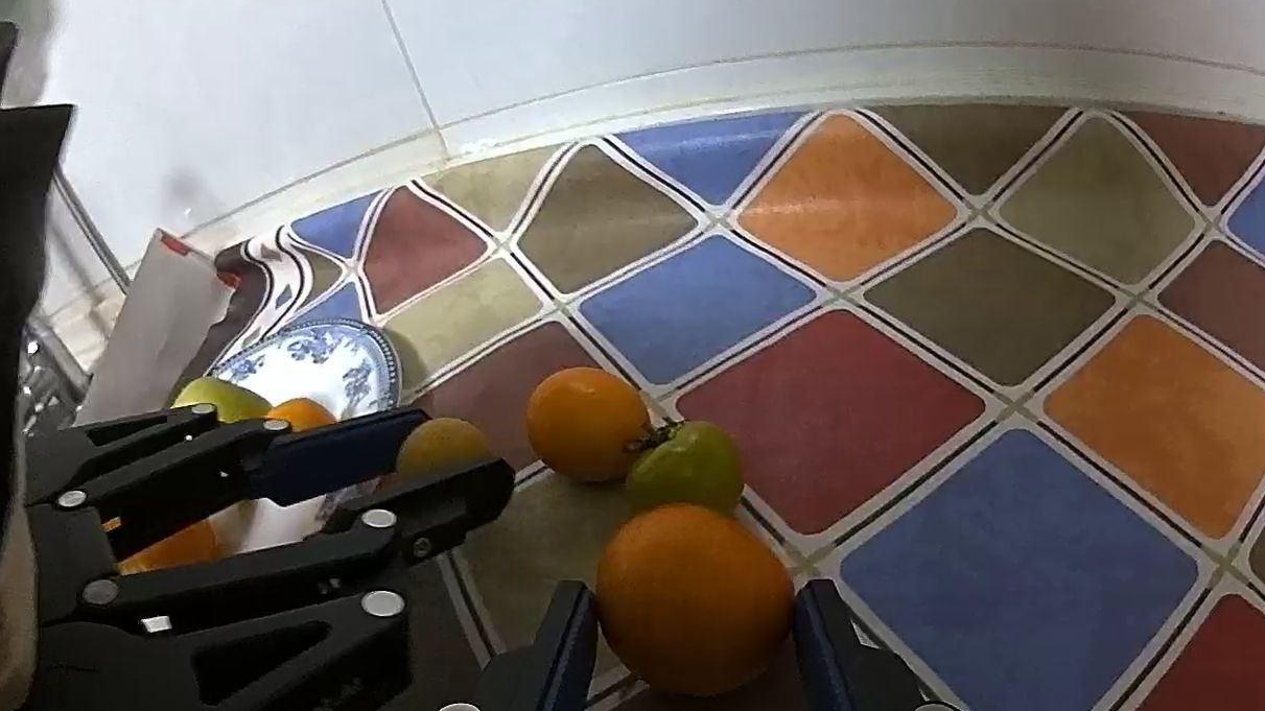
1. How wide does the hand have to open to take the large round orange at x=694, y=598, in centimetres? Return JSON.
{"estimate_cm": 4.0}
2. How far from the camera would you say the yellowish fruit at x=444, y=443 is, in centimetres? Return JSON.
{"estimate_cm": 16.4}
